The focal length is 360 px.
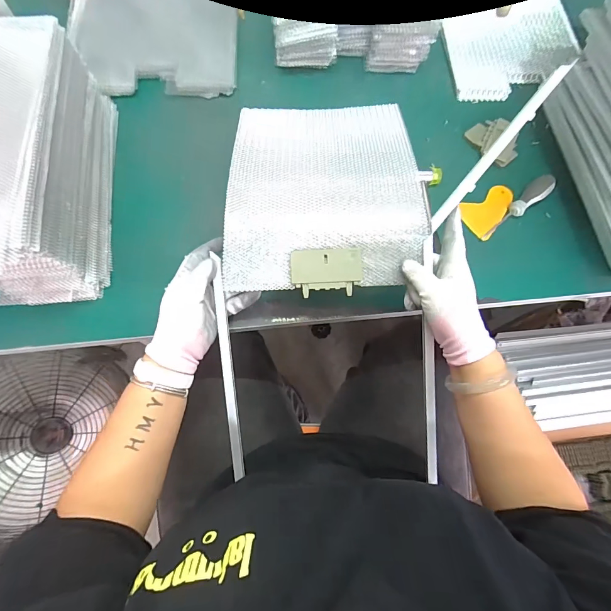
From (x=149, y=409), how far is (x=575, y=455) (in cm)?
107.6

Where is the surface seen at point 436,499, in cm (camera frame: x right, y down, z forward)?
(11.3, 16.7, 30.7)

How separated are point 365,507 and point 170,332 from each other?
0.27m

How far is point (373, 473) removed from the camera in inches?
21.20

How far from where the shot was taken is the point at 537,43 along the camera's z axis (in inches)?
26.50

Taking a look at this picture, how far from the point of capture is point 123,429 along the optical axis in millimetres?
371

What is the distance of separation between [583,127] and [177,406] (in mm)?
647

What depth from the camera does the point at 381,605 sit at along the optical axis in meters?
0.21

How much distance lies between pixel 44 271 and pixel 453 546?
0.47 m

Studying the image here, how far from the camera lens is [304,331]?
1.20m

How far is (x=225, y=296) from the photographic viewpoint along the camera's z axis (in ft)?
1.49

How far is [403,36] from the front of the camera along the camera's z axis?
57.0 cm

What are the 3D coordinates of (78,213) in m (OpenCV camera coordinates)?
(-0.289, -0.117, 0.454)

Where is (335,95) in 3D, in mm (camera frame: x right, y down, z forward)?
(55, -377, 639)

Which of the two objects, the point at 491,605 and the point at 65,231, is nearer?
the point at 491,605

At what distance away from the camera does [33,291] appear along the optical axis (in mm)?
435

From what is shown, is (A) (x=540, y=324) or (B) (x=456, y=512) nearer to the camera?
(B) (x=456, y=512)

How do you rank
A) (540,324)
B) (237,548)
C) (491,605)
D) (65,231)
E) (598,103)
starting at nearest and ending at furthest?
(491,605)
(237,548)
(65,231)
(598,103)
(540,324)

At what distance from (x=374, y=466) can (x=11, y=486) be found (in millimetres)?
779

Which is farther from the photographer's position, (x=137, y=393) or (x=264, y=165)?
(x=264, y=165)

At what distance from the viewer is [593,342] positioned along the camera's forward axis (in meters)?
0.86

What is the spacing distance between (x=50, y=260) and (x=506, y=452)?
1.753ft

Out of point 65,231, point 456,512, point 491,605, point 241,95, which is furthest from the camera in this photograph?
point 241,95
